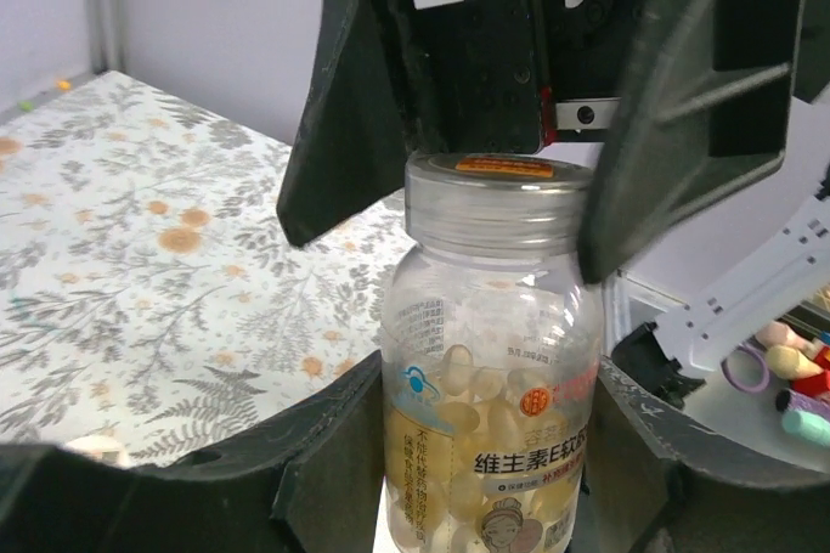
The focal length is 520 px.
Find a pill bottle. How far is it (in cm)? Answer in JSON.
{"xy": [492, 312], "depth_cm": 9.9}
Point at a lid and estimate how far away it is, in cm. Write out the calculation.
Location: (492, 203)
Edge pixels: (405, 199), (582, 212)
Size in pixels = √((582 − 405)² + (212 − 199)²) = 177 px
Real size ≈ 3.4 cm
Depth = focal length × real size ÷ size in pixels = 520 × 3.4 ÷ 177 = 10.0 cm
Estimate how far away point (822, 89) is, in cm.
23.8
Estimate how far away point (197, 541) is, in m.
0.054
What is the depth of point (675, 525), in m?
0.071
